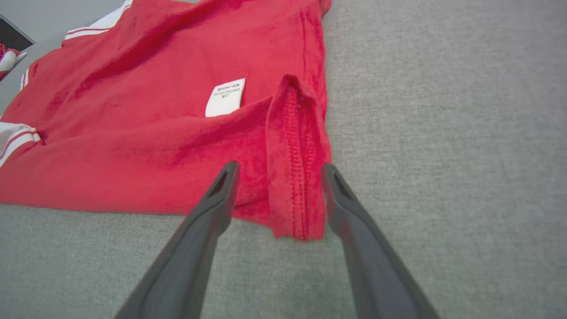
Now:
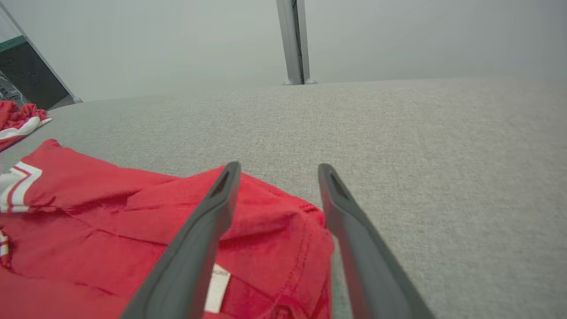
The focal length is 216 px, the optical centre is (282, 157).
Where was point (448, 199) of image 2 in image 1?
[424, 12]
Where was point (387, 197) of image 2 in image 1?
[371, 20]
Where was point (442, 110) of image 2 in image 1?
out of view
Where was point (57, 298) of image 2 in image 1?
[100, 143]
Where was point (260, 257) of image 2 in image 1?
[265, 72]
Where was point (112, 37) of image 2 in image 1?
out of view
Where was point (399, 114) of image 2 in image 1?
out of view
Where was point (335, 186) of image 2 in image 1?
on the gripper
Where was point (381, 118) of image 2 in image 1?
out of view
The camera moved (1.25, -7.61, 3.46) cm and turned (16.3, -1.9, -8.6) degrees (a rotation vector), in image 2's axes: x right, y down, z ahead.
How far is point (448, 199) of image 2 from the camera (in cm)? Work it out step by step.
Match in image 1: (424, 12)
Lens distortion: too large to triangulate
Depth ≈ 15.0 cm
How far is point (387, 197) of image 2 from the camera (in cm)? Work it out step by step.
Match in image 1: (371, 20)
Lens distortion: small
Corrected for the turn = (371, 20) rotated by (-16.3, 1.9, 8.6) degrees = (382, 106)
Parallax in y = 106 - 197 = -91 px
Pixels from centre = 106 - 157 = -51 px
Depth = (focal length · move down - pixels from centre · move ahead) / parallax = (216 · (-7.61) - (-51) · 3.46) / (-91) = (-1643.76 - (-176.46)) / (-91) = -1467.3 / (-91) = 16.1 cm
